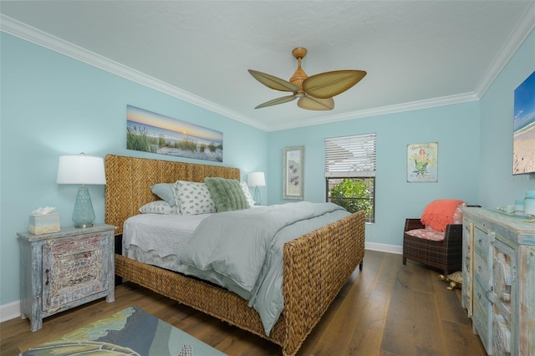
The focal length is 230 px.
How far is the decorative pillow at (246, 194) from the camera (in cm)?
340.8
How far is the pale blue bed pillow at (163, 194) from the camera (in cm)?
287.5
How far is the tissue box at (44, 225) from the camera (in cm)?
192.5
